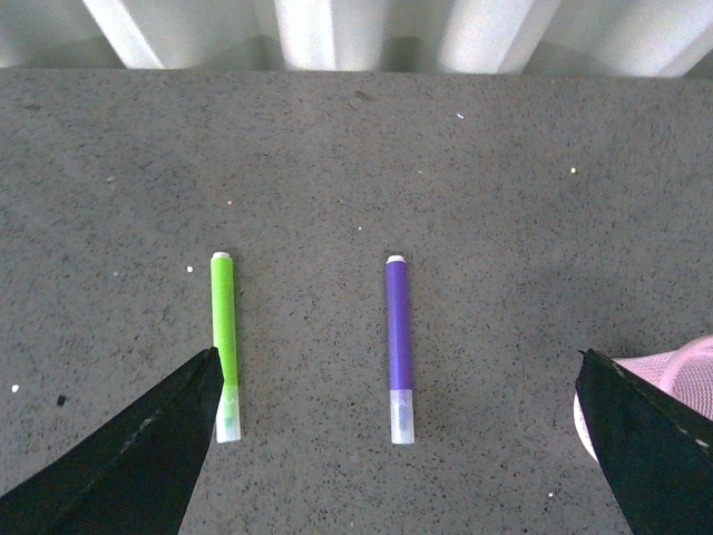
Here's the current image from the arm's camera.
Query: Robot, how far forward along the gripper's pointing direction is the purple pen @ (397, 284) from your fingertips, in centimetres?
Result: 20.2 cm
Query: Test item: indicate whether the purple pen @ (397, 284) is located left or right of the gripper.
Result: right
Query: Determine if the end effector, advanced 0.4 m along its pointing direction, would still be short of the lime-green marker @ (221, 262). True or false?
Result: false
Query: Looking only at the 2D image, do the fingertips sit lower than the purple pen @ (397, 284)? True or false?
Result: true
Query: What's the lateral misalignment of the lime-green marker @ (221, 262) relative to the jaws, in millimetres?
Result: 108 mm to the left
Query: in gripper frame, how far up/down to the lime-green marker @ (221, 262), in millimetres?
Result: 86 mm down
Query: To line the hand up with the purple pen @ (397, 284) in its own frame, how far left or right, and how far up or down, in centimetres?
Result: 2.1 cm to the right, then 10.1 cm down
